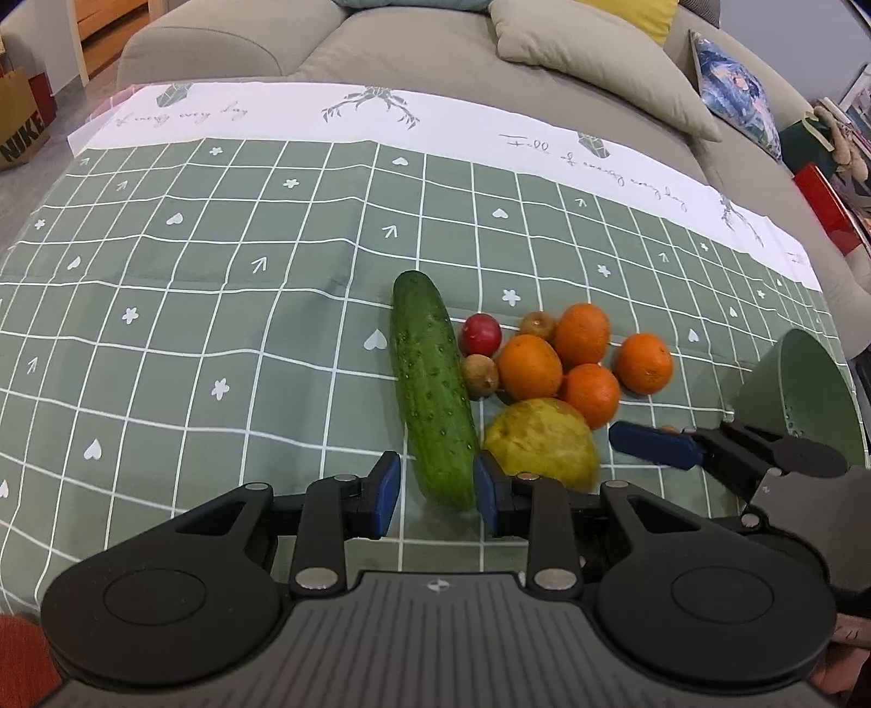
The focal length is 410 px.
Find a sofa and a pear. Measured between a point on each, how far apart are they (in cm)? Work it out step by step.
Sofa: pixel (413, 49), depth: about 49.6 cm
Pear: pixel (541, 444), depth: about 19.1 cm
Offset across the image: about 54.1 cm
Depth offset = 49.6 - 19.1 = 30.5 cm
Total distance = sqrt(offset across the image^2 + depth offset^2) = sqrt(54.1^2 + 30.5^2) = 62.1 cm
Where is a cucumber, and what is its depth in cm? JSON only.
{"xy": [429, 381], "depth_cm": 21.9}
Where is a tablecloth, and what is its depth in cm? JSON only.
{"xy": [217, 304], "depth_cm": 24.5}
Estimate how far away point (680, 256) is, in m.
0.383
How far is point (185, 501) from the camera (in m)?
0.187
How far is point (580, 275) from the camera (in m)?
0.325
